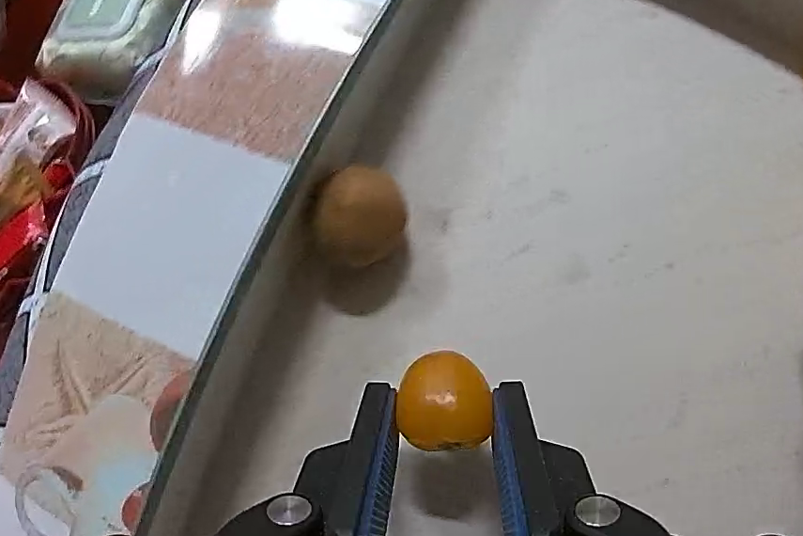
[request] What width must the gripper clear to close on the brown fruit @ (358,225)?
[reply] 2 centimetres
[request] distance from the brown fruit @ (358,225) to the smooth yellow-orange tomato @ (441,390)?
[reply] 5 centimetres
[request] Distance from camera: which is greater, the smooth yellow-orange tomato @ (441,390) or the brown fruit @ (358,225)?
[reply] The brown fruit
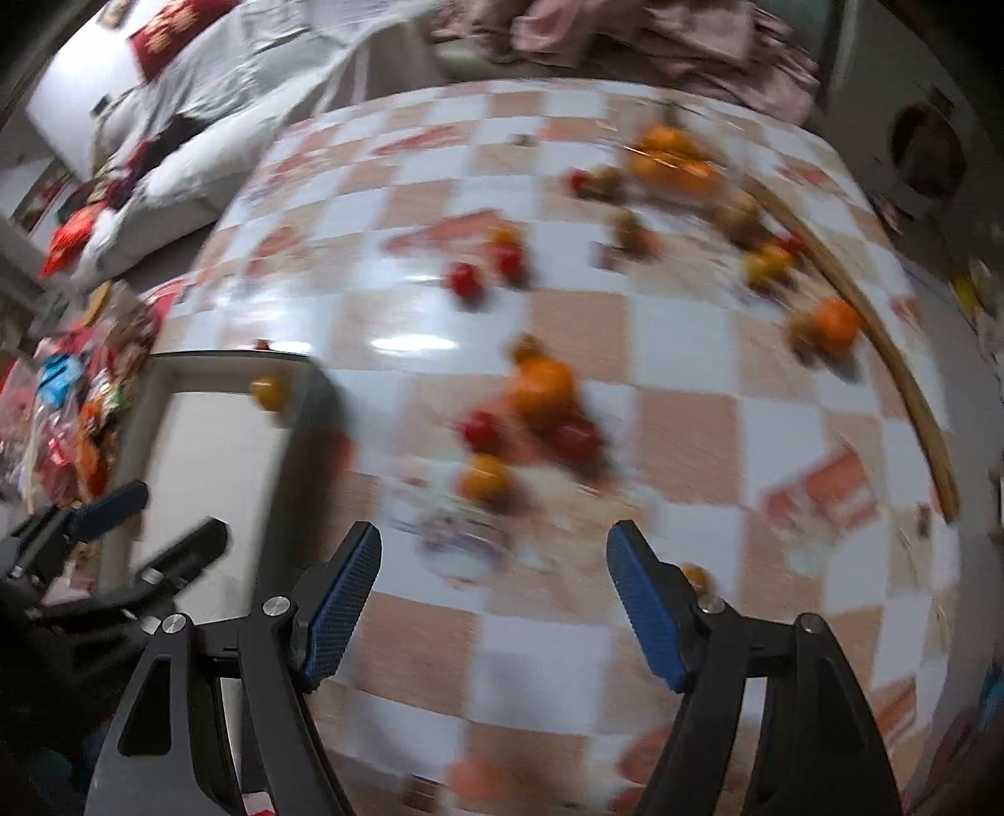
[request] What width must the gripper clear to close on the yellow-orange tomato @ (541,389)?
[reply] 3 centimetres
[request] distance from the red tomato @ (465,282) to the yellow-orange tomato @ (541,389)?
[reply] 9 centimetres
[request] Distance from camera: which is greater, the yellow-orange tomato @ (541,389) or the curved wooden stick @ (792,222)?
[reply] The curved wooden stick
